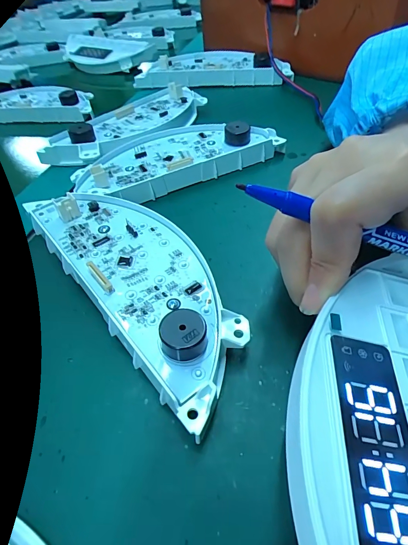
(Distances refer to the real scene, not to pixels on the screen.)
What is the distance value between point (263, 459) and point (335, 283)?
7.5cm

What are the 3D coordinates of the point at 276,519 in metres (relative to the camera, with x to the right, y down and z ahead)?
(0.026, 0.088, 0.122)

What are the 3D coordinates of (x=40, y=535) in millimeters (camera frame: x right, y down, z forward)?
(-59, 95, 124)

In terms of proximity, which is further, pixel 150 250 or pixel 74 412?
pixel 150 250

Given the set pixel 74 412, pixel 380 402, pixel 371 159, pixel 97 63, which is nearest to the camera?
pixel 380 402

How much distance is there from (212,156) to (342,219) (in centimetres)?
17.7

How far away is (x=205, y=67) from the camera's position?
40.9 centimetres

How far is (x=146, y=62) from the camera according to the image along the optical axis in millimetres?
494

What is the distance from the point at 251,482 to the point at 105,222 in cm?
16.1

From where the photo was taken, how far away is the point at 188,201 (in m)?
0.260

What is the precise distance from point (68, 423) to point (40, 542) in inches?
1.69

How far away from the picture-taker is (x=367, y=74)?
0.220 m

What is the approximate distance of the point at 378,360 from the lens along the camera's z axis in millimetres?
120

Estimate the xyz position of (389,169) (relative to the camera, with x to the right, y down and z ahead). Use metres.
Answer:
(0.069, -0.038, 0.126)

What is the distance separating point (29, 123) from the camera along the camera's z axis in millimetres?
427

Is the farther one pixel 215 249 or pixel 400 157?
pixel 215 249

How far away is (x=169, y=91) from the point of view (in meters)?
0.363

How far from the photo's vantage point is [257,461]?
0.136 m

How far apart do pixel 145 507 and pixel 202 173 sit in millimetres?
217

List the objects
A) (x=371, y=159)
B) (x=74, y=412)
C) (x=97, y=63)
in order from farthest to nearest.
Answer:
(x=97, y=63), (x=74, y=412), (x=371, y=159)

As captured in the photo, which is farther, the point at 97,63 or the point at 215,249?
the point at 97,63

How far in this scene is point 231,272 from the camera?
20.7 centimetres

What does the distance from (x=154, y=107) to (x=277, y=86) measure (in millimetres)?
151
